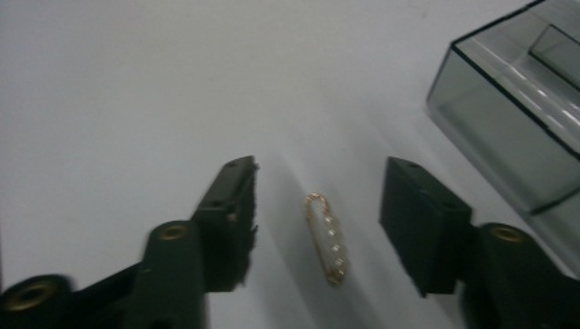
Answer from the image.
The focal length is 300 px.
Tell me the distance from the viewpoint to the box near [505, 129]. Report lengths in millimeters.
about 103 mm

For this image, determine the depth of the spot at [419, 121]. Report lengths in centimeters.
about 14.6 cm

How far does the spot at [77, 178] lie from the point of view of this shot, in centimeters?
about 15.3 cm

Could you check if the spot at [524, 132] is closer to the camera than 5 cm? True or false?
false

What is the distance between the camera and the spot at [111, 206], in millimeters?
about 144 mm

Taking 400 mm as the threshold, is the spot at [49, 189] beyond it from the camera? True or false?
false

